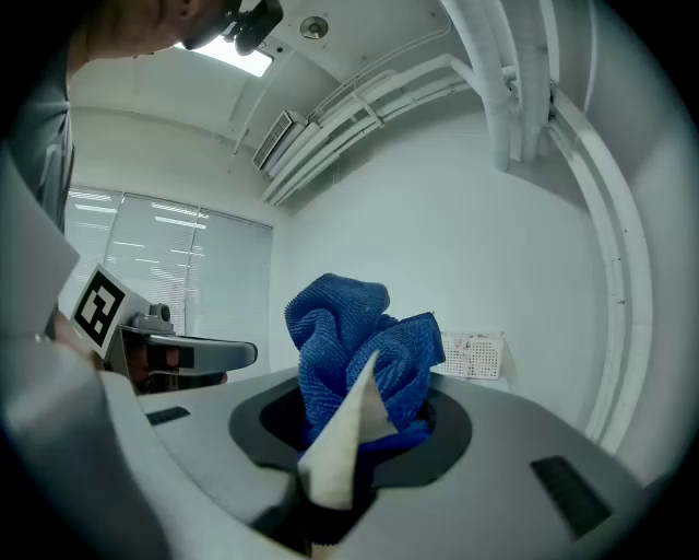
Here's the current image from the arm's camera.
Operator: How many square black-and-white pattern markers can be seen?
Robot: Just one
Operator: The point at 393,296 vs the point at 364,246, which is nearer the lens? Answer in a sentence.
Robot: I'd say the point at 393,296.
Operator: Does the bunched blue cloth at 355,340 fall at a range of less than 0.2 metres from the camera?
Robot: yep
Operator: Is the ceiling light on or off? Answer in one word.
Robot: On
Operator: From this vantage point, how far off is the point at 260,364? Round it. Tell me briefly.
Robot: Maybe 2.0 metres.
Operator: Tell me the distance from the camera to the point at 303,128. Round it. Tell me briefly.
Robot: Approximately 1.3 metres.
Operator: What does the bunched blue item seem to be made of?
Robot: Ribbed fabric
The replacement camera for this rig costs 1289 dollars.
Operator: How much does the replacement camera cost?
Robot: The replacement camera costs 1289 dollars.
